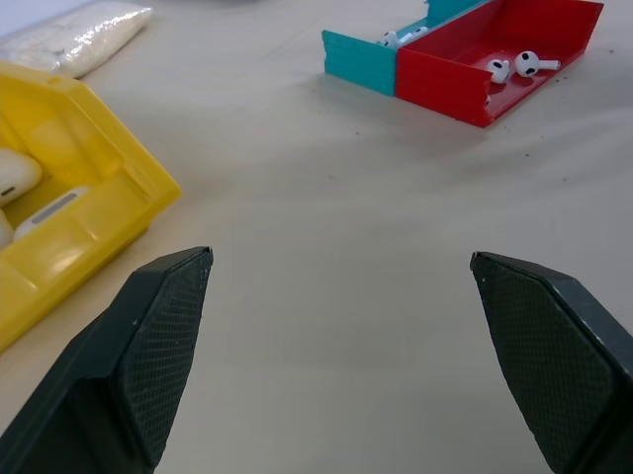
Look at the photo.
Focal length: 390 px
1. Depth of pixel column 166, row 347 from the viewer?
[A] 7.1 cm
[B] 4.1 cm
[A] 7.1 cm
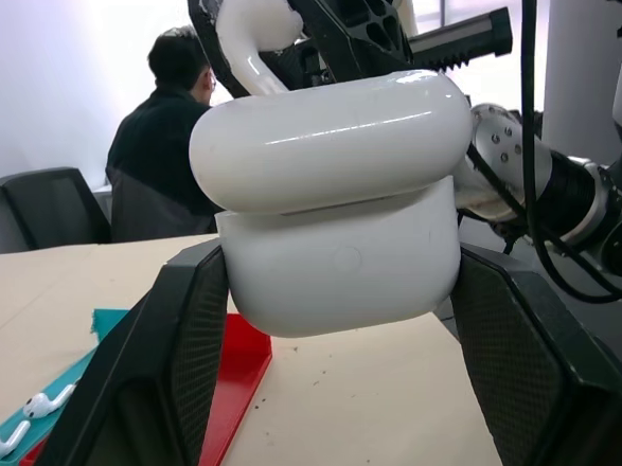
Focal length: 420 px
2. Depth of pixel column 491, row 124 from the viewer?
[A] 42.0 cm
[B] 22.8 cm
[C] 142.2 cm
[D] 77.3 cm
[B] 22.8 cm
